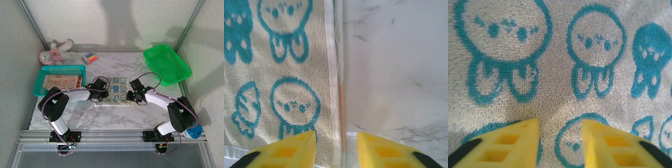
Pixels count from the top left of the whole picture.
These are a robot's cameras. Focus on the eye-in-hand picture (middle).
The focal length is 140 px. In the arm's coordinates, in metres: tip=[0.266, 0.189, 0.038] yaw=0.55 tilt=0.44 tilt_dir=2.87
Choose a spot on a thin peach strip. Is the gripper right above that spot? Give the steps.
Thin peach strip: at (341, 112)
Going straight down, the gripper lands at: (345, 124)
Error right in the image: about -0.003 m
Error up in the image: about 0.010 m
Image right, in the arm's axes = (cos(yaw), sin(yaw)) = (cos(0.55), sin(0.55)) = (0.853, 0.523)
Image up, in the arm's axes = (-sin(yaw), cos(yaw)) = (-0.523, 0.853)
Move = error right * image right + error up * image up = -0.003 * (0.853, 0.523) + 0.010 * (-0.523, 0.853) = (-0.008, 0.007) m
Goal = tip + move = (0.266, 0.189) + (-0.008, 0.007) = (0.258, 0.196) m
Length of the move = sqrt((-0.008)^2 + 0.007^2) = 0.011 m
Lined up (within 0.02 m)? 0.011 < 0.02, so yes
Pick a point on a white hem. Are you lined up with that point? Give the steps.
White hem: at (331, 70)
Going straight down, the gripper lands at: (345, 124)
Error right in the image: about -0.013 m
Error up in the image: about 0.046 m
Image right, in the arm's axes = (cos(yaw), sin(yaw)) = (cos(0.55), sin(0.55)) = (0.853, 0.523)
Image up, in the arm's axes = (-sin(yaw), cos(yaw)) = (-0.523, 0.853)
Move = error right * image right + error up * image up = -0.013 * (0.853, 0.523) + 0.046 * (-0.523, 0.853) = (-0.035, 0.032) m
Goal = tip + move = (0.266, 0.189) + (-0.035, 0.032) = (0.231, 0.221) m
Length of the move = sqrt((-0.035)^2 + 0.032^2) = 0.047 m
Lined up (within 0.02 m)? 0.047 >= 0.02, so no
